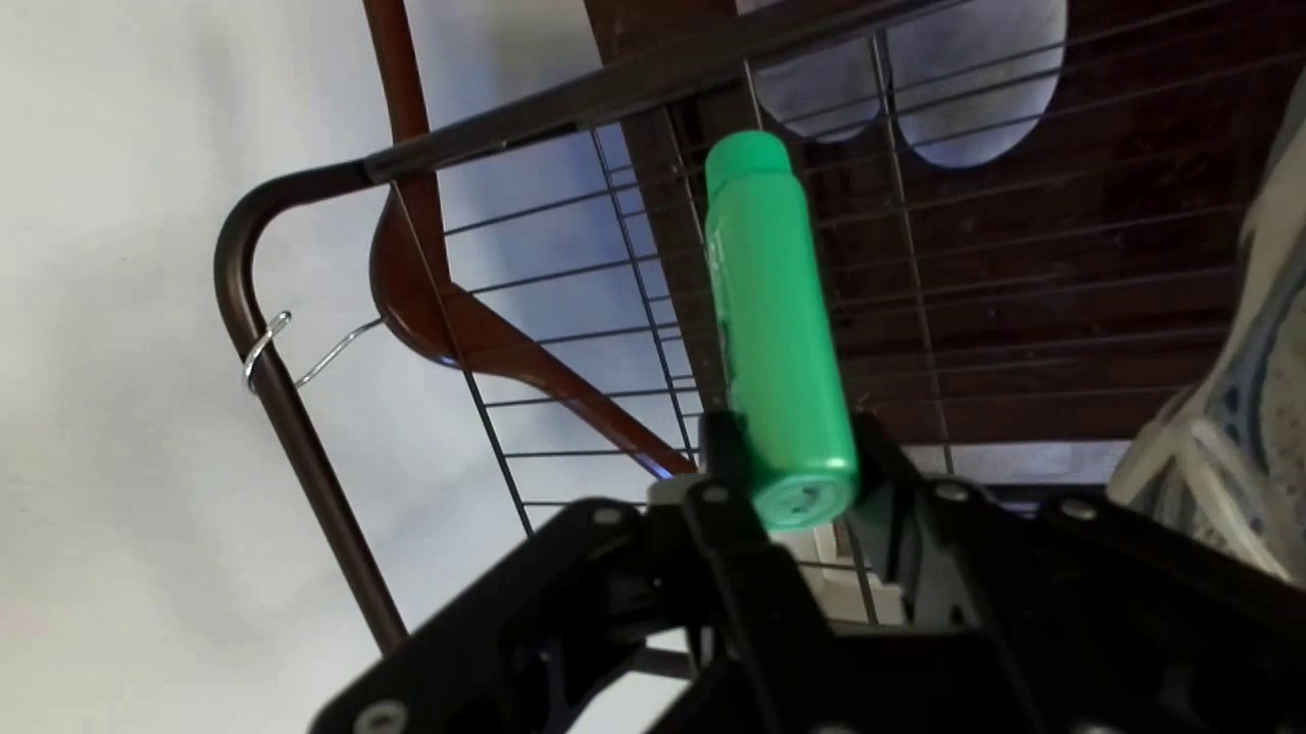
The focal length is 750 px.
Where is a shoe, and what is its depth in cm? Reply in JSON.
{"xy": [1204, 460], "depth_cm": 18.0}
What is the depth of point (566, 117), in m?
0.298
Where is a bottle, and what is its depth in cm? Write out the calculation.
Position in the image: (781, 315)
Endpoints: (721, 340), (828, 319)
Size in pixels = √((828 − 721)² + (340 − 319)²) = 109 px
Physical size ≈ 2.4 cm
Distance from the camera = focal length × physical size ÷ size in pixels = 750 × 2.4 ÷ 109 = 16.5 cm
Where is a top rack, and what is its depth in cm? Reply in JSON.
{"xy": [612, 95], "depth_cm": 28.4}
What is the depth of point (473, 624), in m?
0.095
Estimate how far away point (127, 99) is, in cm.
54.5
